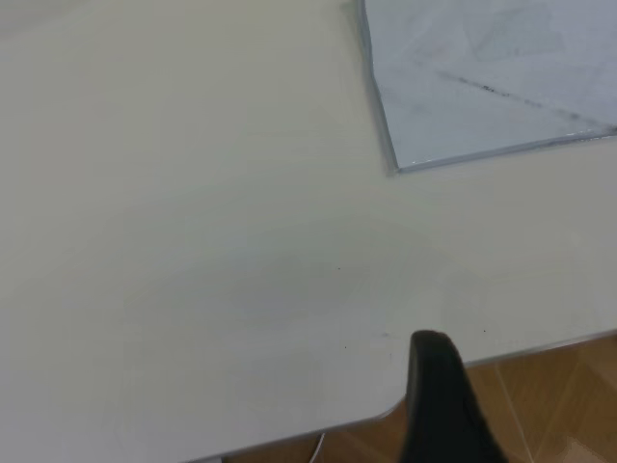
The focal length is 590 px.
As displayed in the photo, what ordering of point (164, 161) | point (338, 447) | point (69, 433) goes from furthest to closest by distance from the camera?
point (338, 447), point (164, 161), point (69, 433)

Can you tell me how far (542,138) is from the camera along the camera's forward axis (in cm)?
55.9

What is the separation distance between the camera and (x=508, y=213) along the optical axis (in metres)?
0.531

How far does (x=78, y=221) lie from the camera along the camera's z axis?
54.4cm

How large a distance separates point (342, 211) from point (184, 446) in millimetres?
238

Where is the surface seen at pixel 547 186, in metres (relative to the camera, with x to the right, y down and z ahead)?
(0.211, -0.047, 0.541)

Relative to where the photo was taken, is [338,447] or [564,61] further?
[338,447]

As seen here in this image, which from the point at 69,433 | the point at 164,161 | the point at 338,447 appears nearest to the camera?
the point at 69,433

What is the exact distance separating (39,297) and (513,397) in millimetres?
1236

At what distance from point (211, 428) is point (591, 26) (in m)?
0.539

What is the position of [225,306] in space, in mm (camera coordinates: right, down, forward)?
(-77, 58, 504)

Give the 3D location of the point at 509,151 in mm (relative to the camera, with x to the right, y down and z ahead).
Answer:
(182, -81, 556)

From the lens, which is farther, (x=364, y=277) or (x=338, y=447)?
(x=338, y=447)

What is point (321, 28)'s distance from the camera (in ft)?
2.068

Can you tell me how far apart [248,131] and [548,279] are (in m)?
0.307

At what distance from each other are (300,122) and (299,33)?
114 millimetres

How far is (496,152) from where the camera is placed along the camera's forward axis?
0.557 m

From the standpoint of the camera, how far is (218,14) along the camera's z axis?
0.642 metres

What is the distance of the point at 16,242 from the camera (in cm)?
53.7

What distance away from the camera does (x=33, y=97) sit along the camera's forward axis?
60.4 cm

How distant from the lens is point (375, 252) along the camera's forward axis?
1.709 ft

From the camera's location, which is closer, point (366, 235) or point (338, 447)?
point (366, 235)

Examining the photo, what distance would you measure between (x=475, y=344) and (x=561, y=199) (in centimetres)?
16.0
